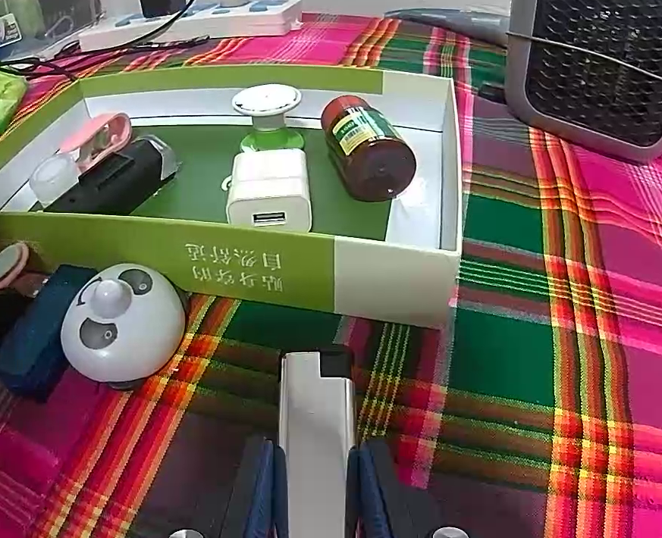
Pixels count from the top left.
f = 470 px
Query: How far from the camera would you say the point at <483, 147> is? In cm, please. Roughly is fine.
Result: That's 25cm.
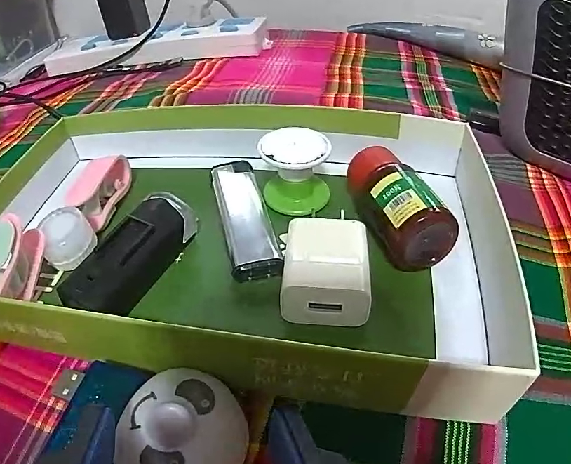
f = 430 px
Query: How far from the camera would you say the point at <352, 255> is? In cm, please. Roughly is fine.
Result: That's 16cm.
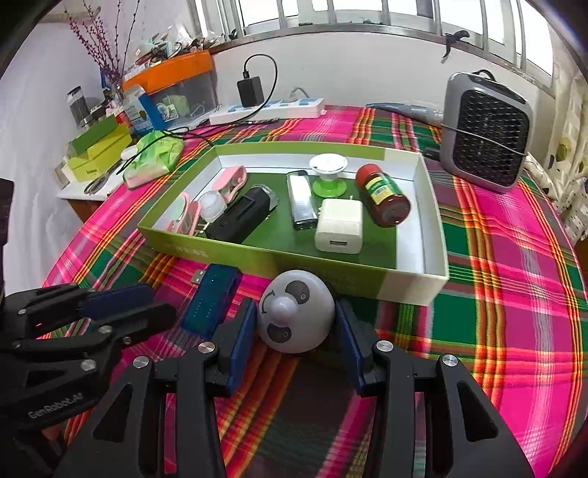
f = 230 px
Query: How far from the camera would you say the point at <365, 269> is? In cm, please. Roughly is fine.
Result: That's 12cm.
